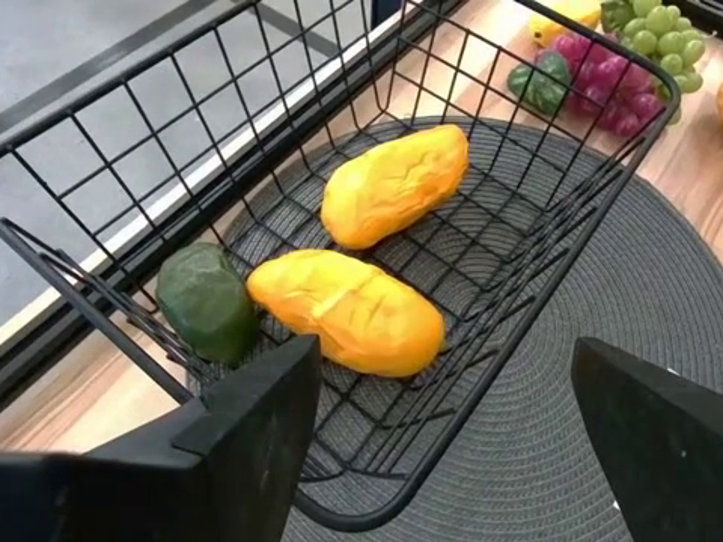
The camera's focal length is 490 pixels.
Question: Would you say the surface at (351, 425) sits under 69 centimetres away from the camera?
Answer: Yes.

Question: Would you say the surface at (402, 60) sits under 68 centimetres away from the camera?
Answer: Yes.

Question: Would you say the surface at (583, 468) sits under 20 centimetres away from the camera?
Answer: No.

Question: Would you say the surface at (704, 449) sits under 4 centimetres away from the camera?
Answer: No.

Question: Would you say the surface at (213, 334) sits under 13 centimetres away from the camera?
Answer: No.

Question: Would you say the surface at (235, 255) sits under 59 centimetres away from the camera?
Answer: Yes.

